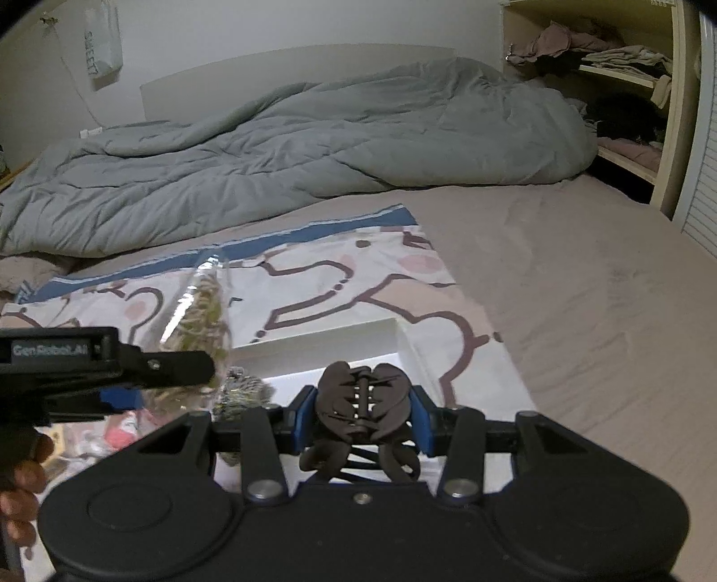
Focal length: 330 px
3D distance between the spot at (354, 306) and the spot at (466, 395) (cm) = 18.8
distance the spot at (327, 98) to the spot at (533, 455) (cm) = 102.8
the spot at (640, 212) range from camera (cm) = 59.6
the spot at (279, 375) depth estimate (cm) = 34.6
straight-line distance the spot at (279, 375) to the spot at (640, 212) (cm) = 88.0
